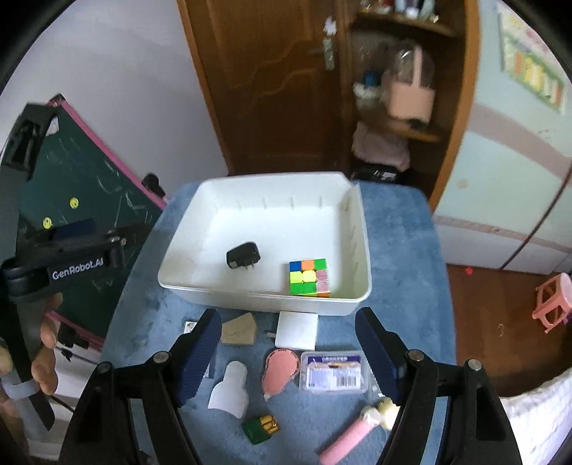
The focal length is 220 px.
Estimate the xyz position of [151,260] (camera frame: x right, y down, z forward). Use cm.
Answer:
(-30.9, 1.7, 42.6)

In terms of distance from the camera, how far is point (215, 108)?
114.7cm

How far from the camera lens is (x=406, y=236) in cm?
38.0

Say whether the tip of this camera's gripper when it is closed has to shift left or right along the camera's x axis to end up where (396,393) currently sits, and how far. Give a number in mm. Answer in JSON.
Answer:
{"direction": "right", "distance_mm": 37}

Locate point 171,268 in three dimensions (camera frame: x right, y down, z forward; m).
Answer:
(-0.193, 0.026, 0.326)

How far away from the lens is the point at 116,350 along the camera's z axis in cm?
30.9

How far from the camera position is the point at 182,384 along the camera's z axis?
61 mm

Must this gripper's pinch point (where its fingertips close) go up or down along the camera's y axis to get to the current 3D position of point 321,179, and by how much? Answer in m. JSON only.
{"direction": "up", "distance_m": 0.169}

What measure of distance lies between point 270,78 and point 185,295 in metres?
1.214

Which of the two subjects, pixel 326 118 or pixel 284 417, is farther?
pixel 326 118

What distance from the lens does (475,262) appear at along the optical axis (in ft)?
3.042

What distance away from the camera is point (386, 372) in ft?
0.233

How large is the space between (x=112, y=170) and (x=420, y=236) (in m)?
0.824

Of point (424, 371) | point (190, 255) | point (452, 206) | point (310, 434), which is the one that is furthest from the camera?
point (452, 206)

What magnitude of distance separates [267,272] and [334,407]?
0.793 ft

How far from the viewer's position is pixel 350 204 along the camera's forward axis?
1.290 ft

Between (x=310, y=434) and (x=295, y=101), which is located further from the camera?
(x=295, y=101)

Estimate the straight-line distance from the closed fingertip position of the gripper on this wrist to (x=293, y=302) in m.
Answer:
0.140

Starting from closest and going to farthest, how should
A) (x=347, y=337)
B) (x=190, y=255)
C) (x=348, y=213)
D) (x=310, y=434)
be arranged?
(x=310, y=434), (x=347, y=337), (x=190, y=255), (x=348, y=213)

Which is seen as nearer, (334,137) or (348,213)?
(348,213)

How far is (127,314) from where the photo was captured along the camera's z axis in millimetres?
354

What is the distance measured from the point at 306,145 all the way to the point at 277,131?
20.1cm

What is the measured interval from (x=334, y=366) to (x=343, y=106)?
1231mm

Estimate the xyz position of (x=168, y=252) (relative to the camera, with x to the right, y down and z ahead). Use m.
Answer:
(-0.197, 0.000, 0.321)

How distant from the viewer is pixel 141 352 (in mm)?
307

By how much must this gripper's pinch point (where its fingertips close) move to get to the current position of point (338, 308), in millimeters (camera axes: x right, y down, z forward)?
(63, 37, 150)

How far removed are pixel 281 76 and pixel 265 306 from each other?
1213 millimetres
